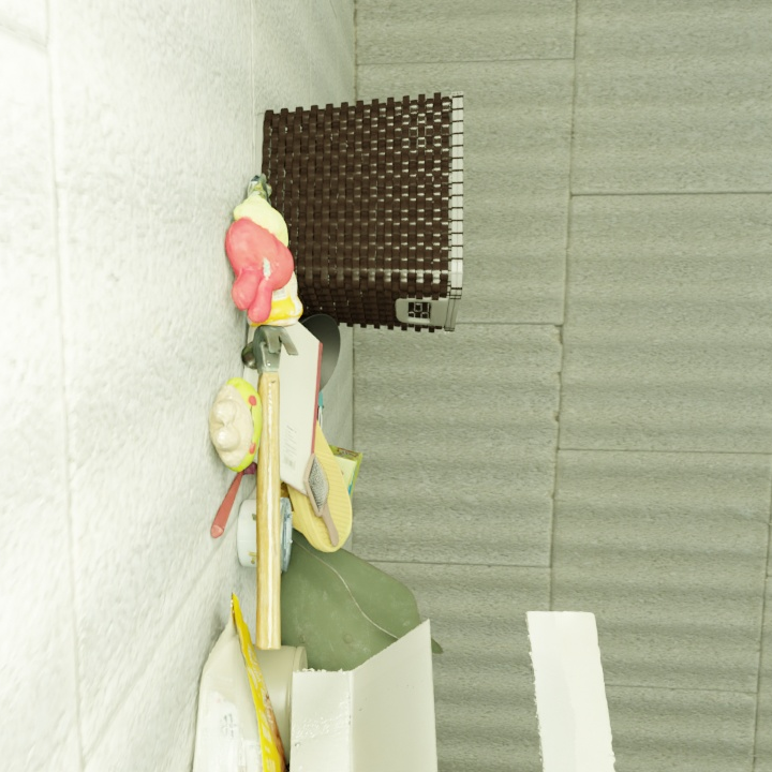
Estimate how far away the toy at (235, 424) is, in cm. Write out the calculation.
Opposite edges: (239, 377), (232, 471)
Actual size across the line of sight: about 9.0 cm
Apparent size = sqrt((239 - 232)^2 + (471 - 377)^2) = 94 px
Focal length: about 980 px
Depth = focal length * actual size / apparent size = 980 * 9.0 / 94 = 93.8 cm
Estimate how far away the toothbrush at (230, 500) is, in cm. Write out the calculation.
Opposite edges: (252, 462), (212, 537)
Actual size across the line of sight: about 8.8 cm
Apparent size = sqrt((252 - 212)^2 + (537 - 462)^2) = 85 px
Depth = focal length * actual size / apparent size = 980 * 8.8 / 85 = 101.5 cm
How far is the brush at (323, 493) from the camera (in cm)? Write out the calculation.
Opposite edges: (320, 449), (333, 551)
Actual size across the line of sight: about 12.4 cm
Apparent size = sqrt((333 - 320)^2 + (551 - 449)^2) = 103 px
Depth = focal length * actual size / apparent size = 980 * 12.4 / 103 = 118.0 cm
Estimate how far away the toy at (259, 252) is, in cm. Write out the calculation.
Opposite edges: (251, 195), (268, 321)
Actual size across the line of sight: about 13.0 cm
Apparent size = sqrt((268 - 251)^2 + (321 - 195)^2) = 127 px
Depth = focal length * actual size / apparent size = 980 * 13.0 / 127 = 100.3 cm
